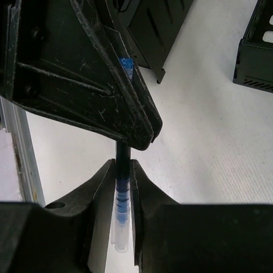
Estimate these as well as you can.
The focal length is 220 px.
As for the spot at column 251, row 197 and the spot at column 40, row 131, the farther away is the spot at column 40, row 131.
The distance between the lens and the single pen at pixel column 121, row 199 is 0.159 m.
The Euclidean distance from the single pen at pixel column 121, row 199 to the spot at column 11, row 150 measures 0.317 m.
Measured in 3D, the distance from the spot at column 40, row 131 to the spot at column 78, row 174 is 0.110 m.
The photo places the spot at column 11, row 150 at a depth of 0.393 m.
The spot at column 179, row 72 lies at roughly 0.320 m from the camera.
